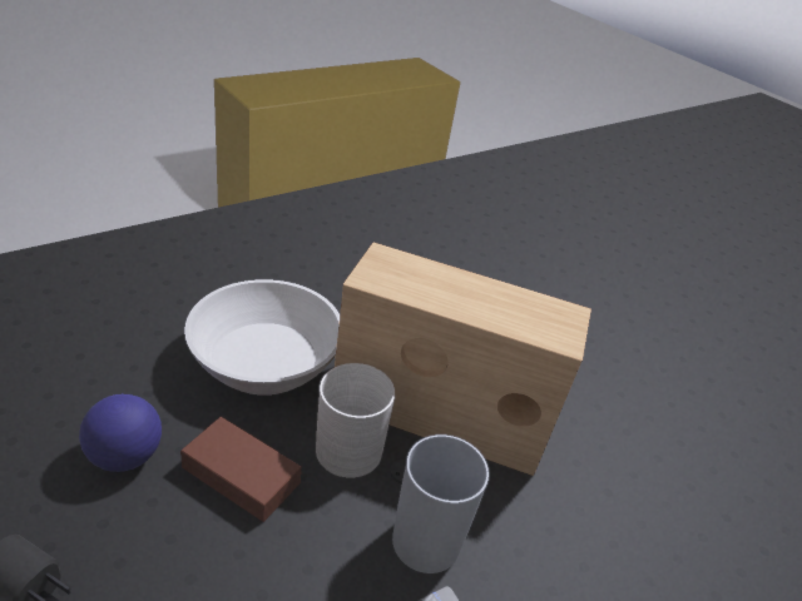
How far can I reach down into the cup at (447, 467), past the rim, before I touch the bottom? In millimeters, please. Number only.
81
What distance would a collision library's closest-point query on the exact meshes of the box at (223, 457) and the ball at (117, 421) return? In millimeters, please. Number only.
17
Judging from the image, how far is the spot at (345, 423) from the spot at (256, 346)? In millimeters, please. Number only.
167
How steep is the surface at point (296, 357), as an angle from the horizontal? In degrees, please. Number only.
0
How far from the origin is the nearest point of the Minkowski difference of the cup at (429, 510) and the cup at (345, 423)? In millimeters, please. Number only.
44
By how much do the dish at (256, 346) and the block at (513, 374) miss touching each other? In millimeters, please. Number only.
6
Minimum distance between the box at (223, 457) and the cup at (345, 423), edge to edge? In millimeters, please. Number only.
23
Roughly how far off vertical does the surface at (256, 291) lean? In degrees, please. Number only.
22
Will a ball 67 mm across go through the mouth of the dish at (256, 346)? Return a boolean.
True
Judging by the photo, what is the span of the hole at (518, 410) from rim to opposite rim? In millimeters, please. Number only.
34
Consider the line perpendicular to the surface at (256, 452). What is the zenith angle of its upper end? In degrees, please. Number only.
0
